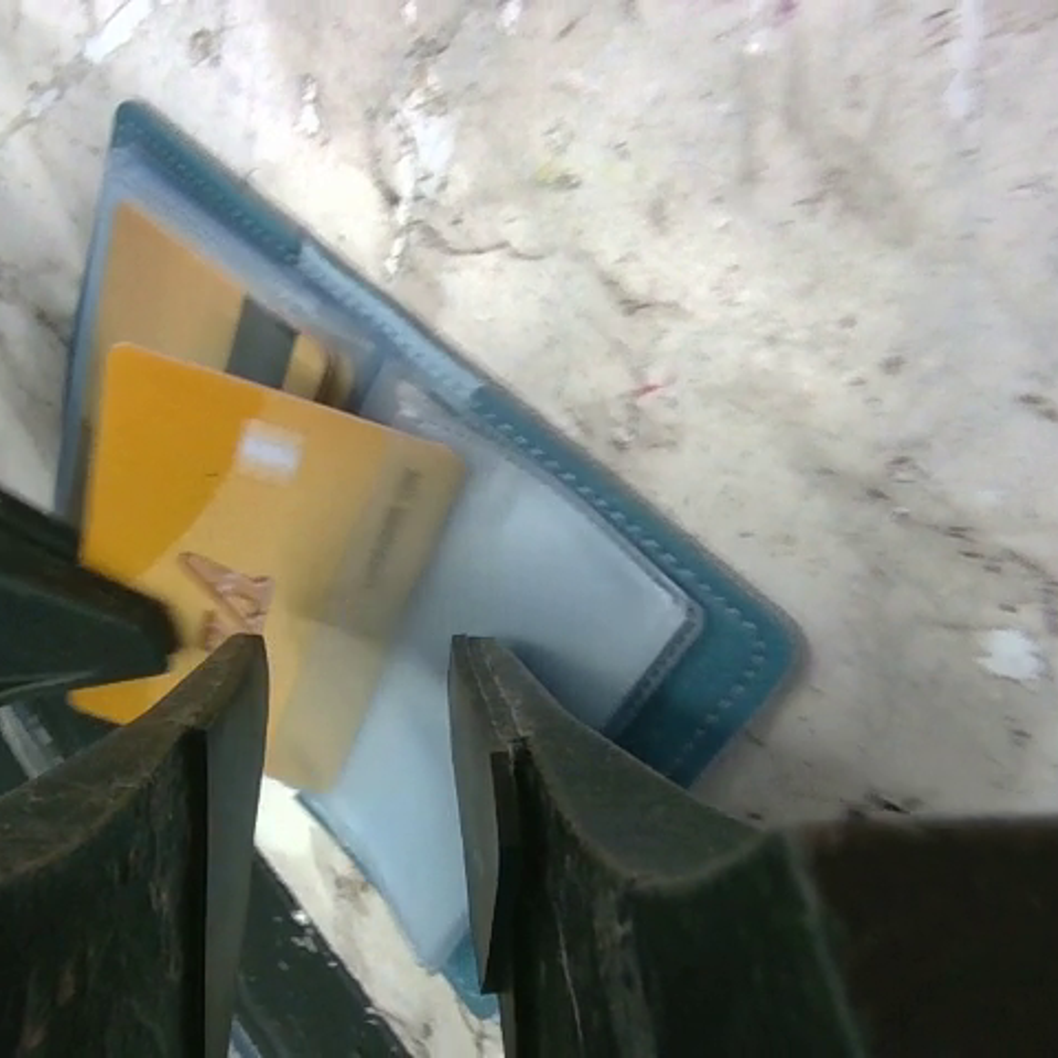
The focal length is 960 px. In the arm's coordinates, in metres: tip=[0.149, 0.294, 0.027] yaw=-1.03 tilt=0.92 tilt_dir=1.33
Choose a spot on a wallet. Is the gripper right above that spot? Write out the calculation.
Wallet: pixel (571, 574)
Going straight down, the gripper lands at: (417, 629)
Gap right in the picture: about 0.028 m
Gap up in the picture: about 0.016 m
Picture right, in the arm's axes = (cos(yaw), sin(yaw)) = (cos(-1.03), sin(-1.03)) = (0.515, -0.857)
Picture up, in the arm's axes = (-sin(yaw), cos(yaw)) = (0.857, 0.515)
Move = gap right * picture right + gap up * picture up = 0.028 * (0.515, -0.857) + 0.016 * (0.857, 0.515) = (0.028, -0.016) m
New position = tip + move = (0.149, 0.294) + (0.028, -0.016) = (0.177, 0.278) m
Distance to move = sqrt(0.028^2 + (-0.016)^2) = 0.032 m
Lined up (within 0.02 m)? 0.032 >= 0.02, so no
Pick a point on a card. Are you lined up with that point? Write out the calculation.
Card: pixel (272, 501)
Going straight down, the gripper lands at: (417, 629)
Gap right in the picture: about -0.018 m
Gap up in the picture: about 0.022 m
Picture right, in the arm's axes = (cos(yaw), sin(yaw)) = (cos(-1.03), sin(-1.03)) = (0.515, -0.857)
Picture up, in the arm's axes = (-sin(yaw), cos(yaw)) = (0.857, 0.515)
Move = gap right * picture right + gap up * picture up = -0.018 * (0.515, -0.857) + 0.022 * (0.857, 0.515) = (0.010, 0.027) m
New position = tip + move = (0.149, 0.294) + (0.010, 0.027) = (0.159, 0.321) m
Distance to move = sqrt(0.010^2 + 0.027^2) = 0.029 m
Lined up (within 0.02 m)? 0.029 >= 0.02, so no
